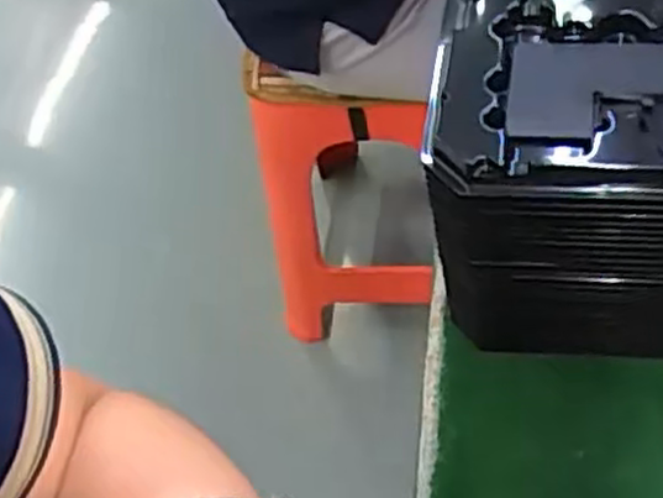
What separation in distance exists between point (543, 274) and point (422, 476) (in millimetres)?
109

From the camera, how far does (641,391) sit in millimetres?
412

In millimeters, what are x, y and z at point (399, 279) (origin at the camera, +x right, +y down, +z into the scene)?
(95, 42, 1232)

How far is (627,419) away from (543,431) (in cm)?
4.0

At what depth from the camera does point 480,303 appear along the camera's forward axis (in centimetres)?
41.8

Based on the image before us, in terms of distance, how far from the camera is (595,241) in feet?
1.199

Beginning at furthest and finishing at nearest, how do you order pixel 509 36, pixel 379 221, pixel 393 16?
pixel 379 221
pixel 393 16
pixel 509 36

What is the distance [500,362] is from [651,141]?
0.477 feet

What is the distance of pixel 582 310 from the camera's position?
1.335ft

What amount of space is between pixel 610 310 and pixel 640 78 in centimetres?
10.9

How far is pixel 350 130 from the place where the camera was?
1.038m

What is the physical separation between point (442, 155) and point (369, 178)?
3.804 feet

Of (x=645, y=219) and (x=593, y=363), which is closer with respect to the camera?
(x=645, y=219)

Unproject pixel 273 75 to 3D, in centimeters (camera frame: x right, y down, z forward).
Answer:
(-6.0, -19.0, 100.5)

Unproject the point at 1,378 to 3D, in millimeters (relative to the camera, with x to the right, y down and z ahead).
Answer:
(-106, 42, 327)

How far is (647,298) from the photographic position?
1.274ft

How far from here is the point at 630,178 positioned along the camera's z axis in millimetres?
330

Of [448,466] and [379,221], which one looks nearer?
[448,466]

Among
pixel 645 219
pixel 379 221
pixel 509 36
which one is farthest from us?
pixel 379 221

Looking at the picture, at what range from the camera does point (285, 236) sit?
1222mm

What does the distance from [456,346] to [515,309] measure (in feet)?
0.149

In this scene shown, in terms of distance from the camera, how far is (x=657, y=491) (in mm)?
384
